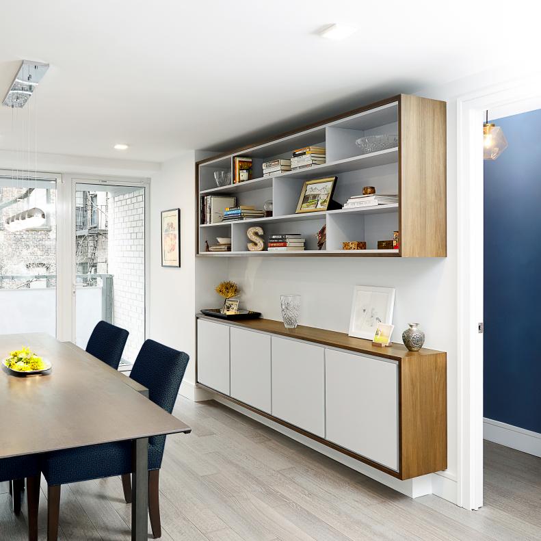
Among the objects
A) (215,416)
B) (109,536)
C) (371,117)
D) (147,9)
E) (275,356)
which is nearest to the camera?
(147,9)

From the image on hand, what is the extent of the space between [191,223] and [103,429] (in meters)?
3.45

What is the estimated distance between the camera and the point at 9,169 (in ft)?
18.6

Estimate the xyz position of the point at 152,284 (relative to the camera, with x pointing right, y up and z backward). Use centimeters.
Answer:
(-131, -15, -616)

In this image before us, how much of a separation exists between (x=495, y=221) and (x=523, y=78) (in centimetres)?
151

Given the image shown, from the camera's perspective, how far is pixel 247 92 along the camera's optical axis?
11.0 feet

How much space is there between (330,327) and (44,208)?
365 centimetres

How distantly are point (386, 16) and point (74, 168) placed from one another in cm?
425

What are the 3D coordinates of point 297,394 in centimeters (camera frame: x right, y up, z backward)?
(19, -84, -376)

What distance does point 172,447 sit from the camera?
3957 millimetres

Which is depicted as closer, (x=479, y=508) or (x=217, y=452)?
(x=479, y=508)

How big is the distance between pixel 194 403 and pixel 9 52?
3399 mm

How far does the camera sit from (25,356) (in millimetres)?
2910

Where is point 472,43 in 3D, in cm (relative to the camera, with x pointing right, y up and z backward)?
(93, 104, -254)

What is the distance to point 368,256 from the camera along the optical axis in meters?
3.24

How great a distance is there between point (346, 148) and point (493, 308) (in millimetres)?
1659

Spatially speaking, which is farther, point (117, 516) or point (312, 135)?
point (312, 135)

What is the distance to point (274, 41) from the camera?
254 cm

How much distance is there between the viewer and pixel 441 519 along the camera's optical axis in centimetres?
286

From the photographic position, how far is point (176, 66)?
288 centimetres

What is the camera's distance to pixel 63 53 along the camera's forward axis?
2682 millimetres

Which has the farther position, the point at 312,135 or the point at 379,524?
the point at 312,135

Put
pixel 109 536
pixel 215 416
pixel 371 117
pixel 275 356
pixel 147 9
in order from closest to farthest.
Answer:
1. pixel 147 9
2. pixel 109 536
3. pixel 371 117
4. pixel 275 356
5. pixel 215 416
